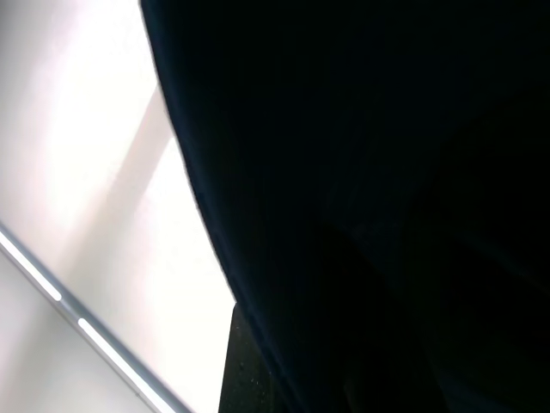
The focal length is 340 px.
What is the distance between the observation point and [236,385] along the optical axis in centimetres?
5.9

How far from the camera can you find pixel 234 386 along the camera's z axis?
59 mm

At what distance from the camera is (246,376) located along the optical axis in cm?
5.9

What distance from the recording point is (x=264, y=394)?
5.8 cm
